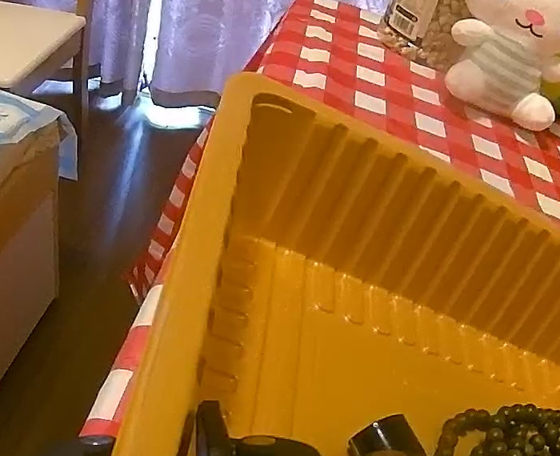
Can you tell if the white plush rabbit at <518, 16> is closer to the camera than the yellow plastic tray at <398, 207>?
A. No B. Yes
A
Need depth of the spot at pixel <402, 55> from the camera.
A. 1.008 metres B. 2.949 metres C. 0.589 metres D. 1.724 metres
C
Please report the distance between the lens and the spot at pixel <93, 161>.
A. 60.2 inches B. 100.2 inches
A
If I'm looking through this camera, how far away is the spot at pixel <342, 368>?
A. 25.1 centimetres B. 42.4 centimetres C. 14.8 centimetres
A
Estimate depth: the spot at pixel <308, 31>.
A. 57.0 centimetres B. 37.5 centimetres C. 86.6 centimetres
A
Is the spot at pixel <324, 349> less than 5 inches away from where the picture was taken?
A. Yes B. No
B
